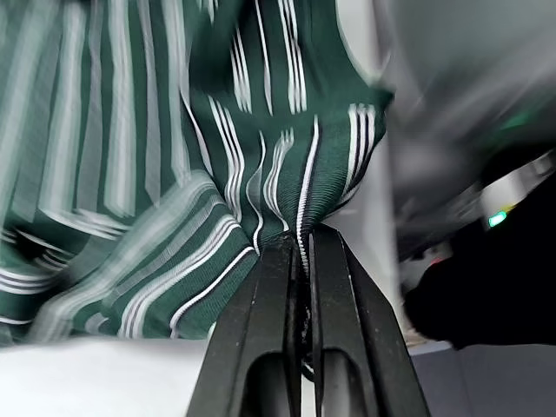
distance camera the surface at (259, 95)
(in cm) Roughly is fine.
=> That's 15 cm.
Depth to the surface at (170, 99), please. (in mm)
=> 153 mm, roughly.
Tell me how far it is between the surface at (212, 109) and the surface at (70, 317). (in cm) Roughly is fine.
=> Roughly 13 cm in a straight line.
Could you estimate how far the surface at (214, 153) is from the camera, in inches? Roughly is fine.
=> 6 in or so.
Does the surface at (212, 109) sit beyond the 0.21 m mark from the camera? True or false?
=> False
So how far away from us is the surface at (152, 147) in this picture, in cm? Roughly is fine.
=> 15 cm, roughly.
